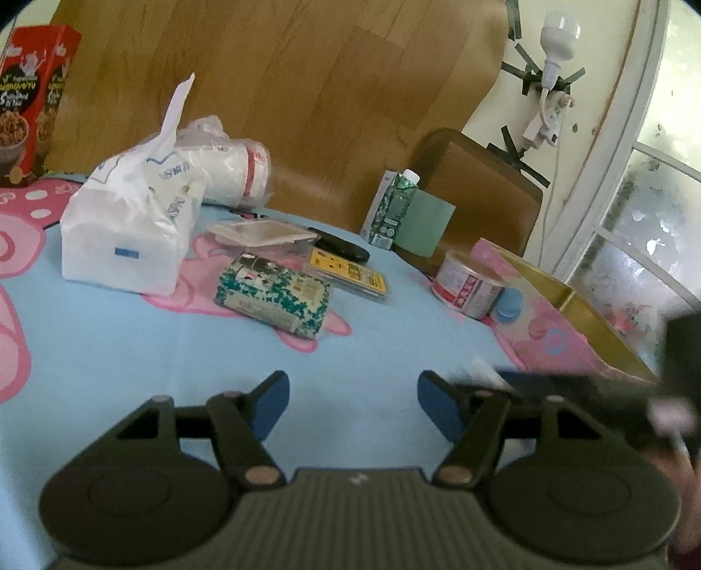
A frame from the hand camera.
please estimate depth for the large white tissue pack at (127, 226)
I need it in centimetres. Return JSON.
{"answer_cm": 15.2}

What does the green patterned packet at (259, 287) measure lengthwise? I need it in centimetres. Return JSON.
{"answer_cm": 7.3}

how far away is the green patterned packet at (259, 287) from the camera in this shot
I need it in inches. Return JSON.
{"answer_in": 7.9}

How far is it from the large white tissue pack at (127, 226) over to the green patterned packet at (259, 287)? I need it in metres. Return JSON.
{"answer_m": 0.094}

